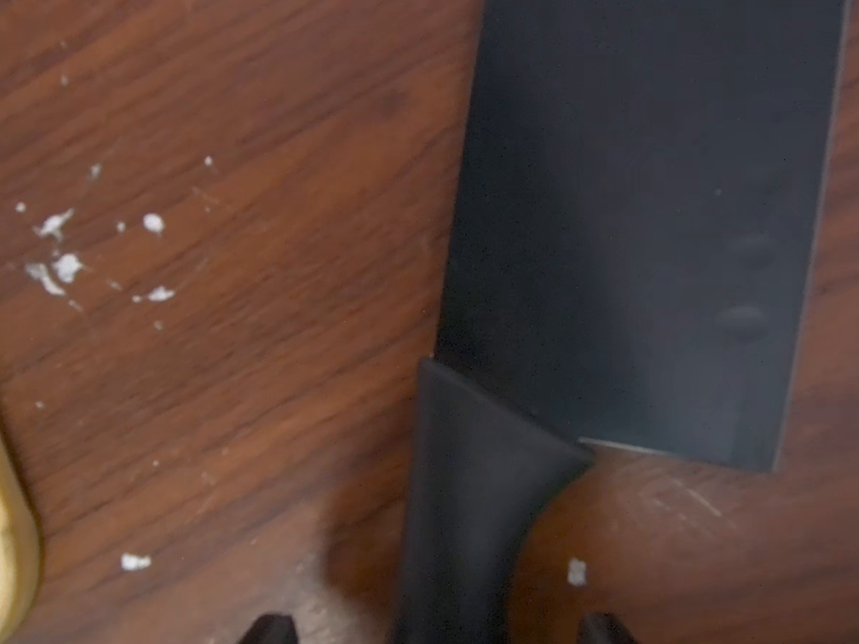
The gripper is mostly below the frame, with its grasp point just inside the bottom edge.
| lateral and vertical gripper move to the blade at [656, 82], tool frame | Right 5 cm / up 9 cm. |
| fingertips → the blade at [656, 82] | 11 cm. |
